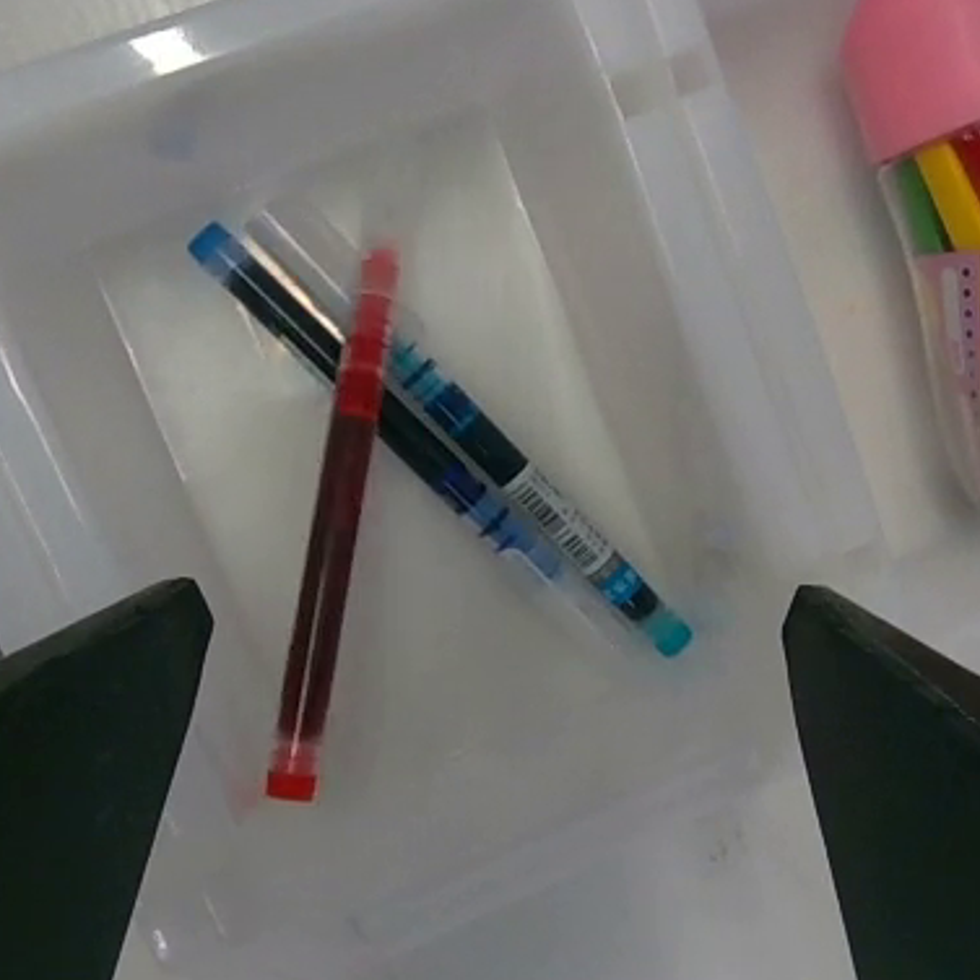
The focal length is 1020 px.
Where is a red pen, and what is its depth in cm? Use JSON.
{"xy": [318, 619], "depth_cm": 21.7}
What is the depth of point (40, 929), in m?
0.102
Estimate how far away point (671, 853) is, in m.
0.261
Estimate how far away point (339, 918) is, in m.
0.200
